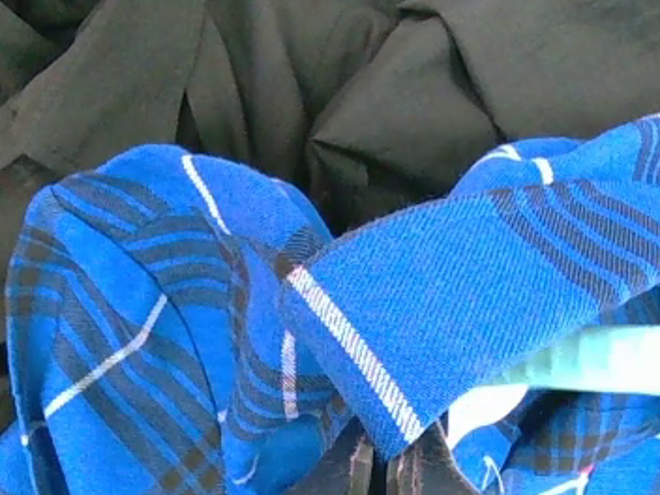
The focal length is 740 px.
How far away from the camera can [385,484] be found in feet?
0.352

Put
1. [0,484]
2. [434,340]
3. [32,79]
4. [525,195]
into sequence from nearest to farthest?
[434,340], [525,195], [32,79], [0,484]

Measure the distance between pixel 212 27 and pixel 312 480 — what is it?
0.717 ft

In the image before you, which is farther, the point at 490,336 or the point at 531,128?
the point at 531,128

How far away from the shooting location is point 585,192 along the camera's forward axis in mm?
156

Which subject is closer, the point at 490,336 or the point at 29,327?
the point at 490,336

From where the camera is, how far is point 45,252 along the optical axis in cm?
23.4

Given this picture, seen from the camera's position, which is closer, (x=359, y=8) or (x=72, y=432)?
(x=72, y=432)

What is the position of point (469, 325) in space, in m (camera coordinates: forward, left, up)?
(0.122, -0.024, -0.013)

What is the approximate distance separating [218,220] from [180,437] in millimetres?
91

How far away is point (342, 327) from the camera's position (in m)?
0.121

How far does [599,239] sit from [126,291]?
145 millimetres

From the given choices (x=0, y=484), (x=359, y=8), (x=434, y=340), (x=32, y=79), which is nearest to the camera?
(x=434, y=340)

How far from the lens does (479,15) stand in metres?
0.244

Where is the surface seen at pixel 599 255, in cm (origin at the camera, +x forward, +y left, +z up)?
(13.9, -5.3, -0.1)

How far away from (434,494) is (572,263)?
0.203ft

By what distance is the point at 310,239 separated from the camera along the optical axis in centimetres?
18.4

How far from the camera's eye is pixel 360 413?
0.115 m

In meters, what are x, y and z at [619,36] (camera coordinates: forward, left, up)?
(0.265, -0.105, 0.077)

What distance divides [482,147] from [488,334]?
0.143 m

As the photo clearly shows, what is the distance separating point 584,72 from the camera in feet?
0.856

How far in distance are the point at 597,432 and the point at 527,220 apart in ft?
0.583

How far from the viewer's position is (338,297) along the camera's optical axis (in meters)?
0.125
